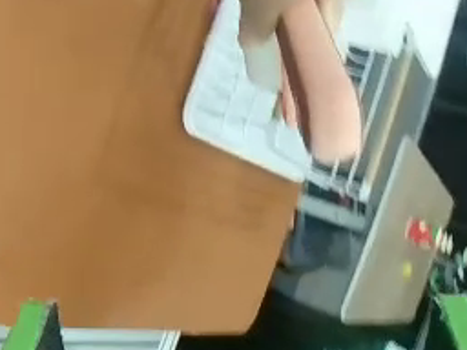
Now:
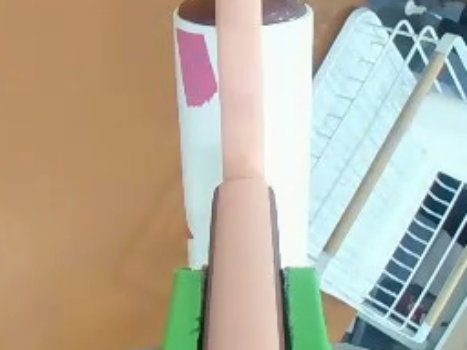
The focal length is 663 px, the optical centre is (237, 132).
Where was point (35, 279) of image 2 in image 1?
[30, 188]
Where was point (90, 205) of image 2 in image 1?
[64, 112]
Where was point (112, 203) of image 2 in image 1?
[81, 108]
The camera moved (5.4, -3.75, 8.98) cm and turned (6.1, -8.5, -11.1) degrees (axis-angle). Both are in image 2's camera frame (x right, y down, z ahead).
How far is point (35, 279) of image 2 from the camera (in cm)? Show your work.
In image 1: (30, 188)
Lens distortion: too large to triangulate
Depth ≈ 54.8 cm
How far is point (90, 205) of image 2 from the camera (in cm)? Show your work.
In image 1: (64, 112)
Lens distortion: small
Without the rotation = (64, 112) rotated by (-6.1, 8.5, 11.1) degrees = (165, 159)
Shift in x = 165 − 90 = 75 px
Pixels from centre = 165 − 237 = -72 px
Depth = (focal length × move right − pixels from centre × move ahead) / shift = (663 × 5.4 − (-72) × 8.98) / 75 = (3580.2 − (-646.56)) / 75 = 4226.76 / 75 = 56.4 cm
